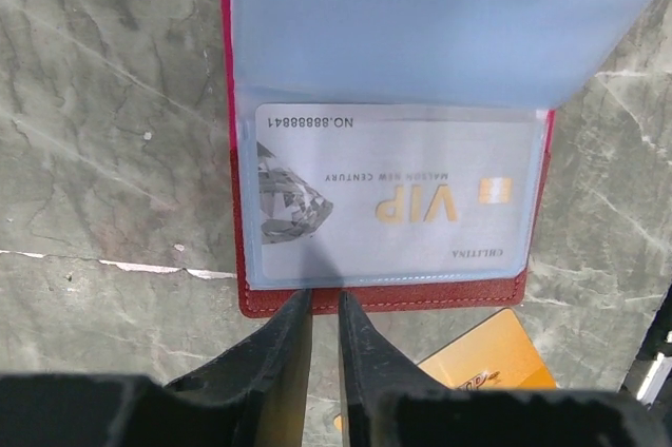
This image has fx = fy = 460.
If a plan requires the orange-gold VIP card seen at 492,358 to be right of the gripper in the camera view, is that requirement met?
A. no B. yes
Answer: B
Picture this frame reflected across its vertical center line. On which side of the gold VIP card seen at 389,188, left or right, does the orange-gold VIP card seen at 492,358 land?
A. left B. right
Answer: A
